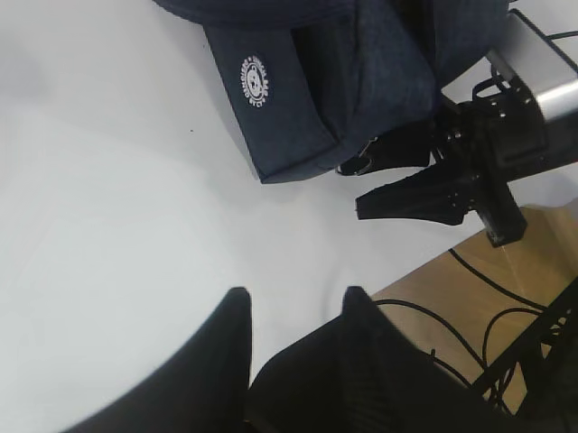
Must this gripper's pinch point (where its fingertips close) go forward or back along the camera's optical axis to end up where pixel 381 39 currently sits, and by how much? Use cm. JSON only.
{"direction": "forward", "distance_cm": 9.4}

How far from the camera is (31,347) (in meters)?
0.289

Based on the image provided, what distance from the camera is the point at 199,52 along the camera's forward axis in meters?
0.349

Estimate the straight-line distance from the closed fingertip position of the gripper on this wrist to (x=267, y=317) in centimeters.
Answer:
23.3

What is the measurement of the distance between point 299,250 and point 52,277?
0.581 ft

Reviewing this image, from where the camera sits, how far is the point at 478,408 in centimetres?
6.7

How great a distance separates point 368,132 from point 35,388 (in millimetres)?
263

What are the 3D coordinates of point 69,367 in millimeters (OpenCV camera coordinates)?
(-145, 109, 296)

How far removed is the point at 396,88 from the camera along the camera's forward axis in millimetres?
224

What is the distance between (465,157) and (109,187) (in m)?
0.239

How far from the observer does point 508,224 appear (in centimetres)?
27.7

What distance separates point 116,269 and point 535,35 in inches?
11.81

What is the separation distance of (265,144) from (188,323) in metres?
0.142

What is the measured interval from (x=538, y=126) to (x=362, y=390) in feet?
0.689

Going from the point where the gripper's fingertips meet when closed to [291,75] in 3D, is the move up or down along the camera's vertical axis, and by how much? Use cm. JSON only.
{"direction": "up", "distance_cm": 10.6}

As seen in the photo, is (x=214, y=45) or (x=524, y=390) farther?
(x=524, y=390)

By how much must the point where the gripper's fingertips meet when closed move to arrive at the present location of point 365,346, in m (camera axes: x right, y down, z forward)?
(0.013, -0.003, -0.031)

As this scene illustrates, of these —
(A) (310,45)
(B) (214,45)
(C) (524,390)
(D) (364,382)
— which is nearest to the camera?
(D) (364,382)

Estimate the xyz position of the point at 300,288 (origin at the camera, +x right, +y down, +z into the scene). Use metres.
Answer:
(0.009, 0.069, 0.357)

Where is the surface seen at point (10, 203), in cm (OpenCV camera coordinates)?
(-18.3, 0.1, 29.4)

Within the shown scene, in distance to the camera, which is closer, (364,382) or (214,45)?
(364,382)

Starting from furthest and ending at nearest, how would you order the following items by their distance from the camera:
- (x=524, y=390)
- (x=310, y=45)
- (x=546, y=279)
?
1. (x=546, y=279)
2. (x=524, y=390)
3. (x=310, y=45)

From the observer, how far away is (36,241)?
0.297m

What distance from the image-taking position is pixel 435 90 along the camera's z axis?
0.787 ft

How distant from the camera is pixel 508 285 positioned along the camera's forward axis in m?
1.242

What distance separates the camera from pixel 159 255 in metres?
0.322

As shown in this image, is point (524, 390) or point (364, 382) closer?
point (364, 382)
